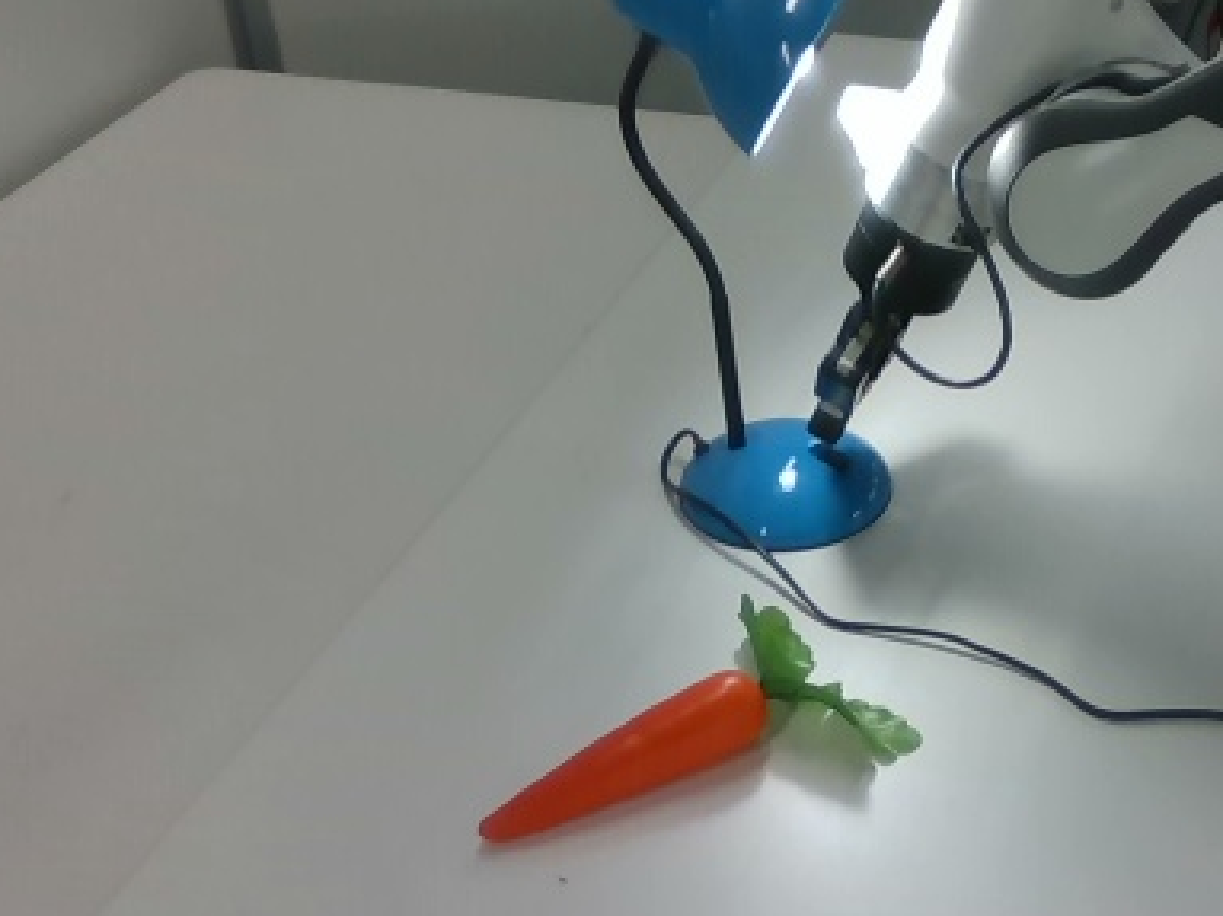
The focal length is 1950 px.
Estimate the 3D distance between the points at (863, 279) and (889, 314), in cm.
2.5
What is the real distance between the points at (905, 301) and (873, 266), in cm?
2.8
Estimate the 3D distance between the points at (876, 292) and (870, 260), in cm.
1.9
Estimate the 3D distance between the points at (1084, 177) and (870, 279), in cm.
21.0
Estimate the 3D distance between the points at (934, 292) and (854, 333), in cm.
5.5
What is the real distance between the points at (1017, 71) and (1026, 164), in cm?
8.8
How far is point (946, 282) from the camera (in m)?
1.129
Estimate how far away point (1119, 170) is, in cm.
94.2
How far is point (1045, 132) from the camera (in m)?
0.959
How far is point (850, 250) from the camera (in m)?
1.139
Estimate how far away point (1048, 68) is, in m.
1.027
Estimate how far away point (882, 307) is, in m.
1.136
